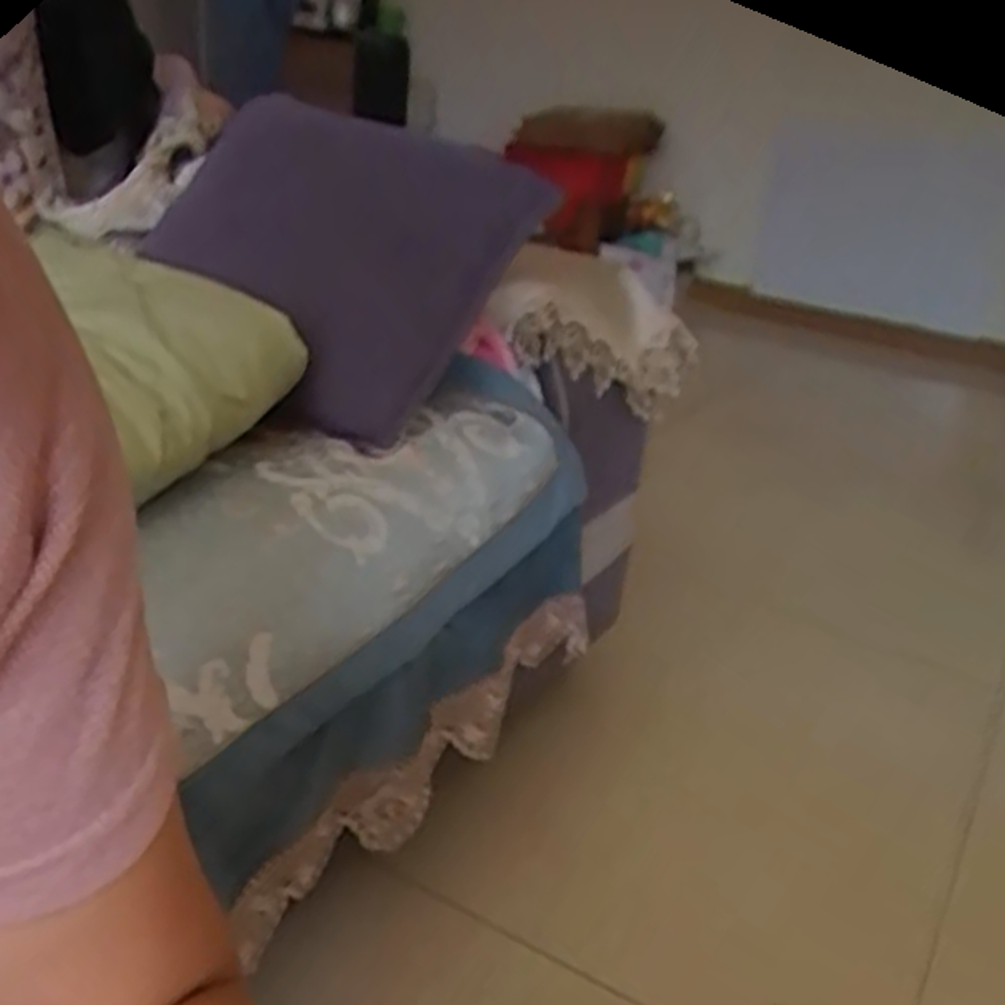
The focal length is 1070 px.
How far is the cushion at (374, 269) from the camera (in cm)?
105.4
